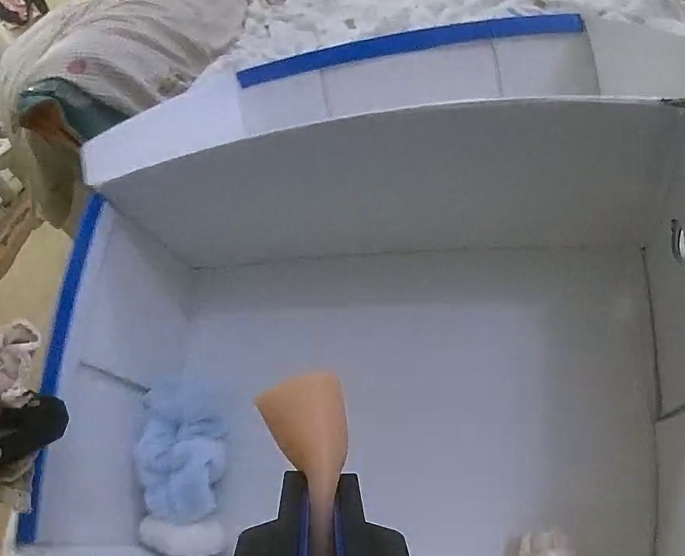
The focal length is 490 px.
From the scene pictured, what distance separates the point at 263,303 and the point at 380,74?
0.794 ft

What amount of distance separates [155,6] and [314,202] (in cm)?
60.2

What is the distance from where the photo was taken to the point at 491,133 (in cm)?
21.3

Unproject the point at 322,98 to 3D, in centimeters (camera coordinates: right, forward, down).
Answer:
(-1.8, 44.4, -17.4)

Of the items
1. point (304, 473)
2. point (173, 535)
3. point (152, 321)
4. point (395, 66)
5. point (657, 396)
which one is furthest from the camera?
point (395, 66)

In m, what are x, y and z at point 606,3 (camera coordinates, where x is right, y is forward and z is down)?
(0.432, 0.622, -0.478)

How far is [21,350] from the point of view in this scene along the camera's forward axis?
0.147m

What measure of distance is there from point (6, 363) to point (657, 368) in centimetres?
31.6

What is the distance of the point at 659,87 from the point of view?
206 millimetres

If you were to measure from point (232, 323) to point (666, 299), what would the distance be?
0.286m

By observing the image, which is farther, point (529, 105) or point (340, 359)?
point (340, 359)

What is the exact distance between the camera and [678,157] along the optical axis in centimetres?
18.1

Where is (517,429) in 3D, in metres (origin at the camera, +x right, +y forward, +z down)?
(0.098, 0.246, 0.081)

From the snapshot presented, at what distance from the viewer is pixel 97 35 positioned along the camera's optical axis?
527mm

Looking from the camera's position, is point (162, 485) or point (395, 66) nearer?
point (162, 485)

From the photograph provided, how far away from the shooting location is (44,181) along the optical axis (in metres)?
0.642

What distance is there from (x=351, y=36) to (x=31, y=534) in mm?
832

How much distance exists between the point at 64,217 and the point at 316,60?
1.788 ft

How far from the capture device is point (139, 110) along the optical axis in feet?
1.888

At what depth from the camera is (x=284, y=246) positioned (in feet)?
1.088

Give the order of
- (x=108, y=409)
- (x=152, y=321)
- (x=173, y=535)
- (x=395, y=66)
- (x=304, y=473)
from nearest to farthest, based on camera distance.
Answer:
(x=304, y=473) < (x=173, y=535) < (x=108, y=409) < (x=152, y=321) < (x=395, y=66)

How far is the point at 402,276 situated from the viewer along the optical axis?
313 millimetres
